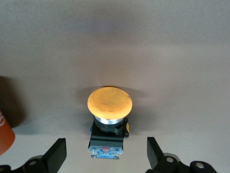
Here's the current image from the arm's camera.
* **the yellow-capped button at column 109, row 102 z-depth:** 4.6 inches.
* **pixel column 139, row 92 z-depth:** 5.5 inches.
* **pixel column 134, row 14 vs pixel column 38, row 123 farther:** Pixel column 38, row 123.
* **farther item, pixel column 105, row 16 vs pixel column 81, row 159:** Pixel column 81, row 159.
